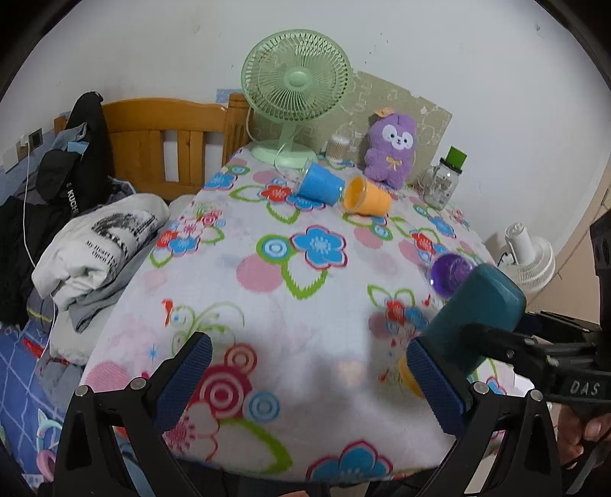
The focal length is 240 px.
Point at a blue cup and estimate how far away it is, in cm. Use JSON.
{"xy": [319, 185], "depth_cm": 39.3}
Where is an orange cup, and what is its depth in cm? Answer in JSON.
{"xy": [366, 197], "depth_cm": 38.3}
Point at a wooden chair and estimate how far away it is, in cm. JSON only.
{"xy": [160, 141], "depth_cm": 57.7}
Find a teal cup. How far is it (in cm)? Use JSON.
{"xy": [477, 310], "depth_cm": 12.6}
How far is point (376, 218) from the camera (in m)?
0.444
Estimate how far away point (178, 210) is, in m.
0.570
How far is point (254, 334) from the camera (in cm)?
22.0
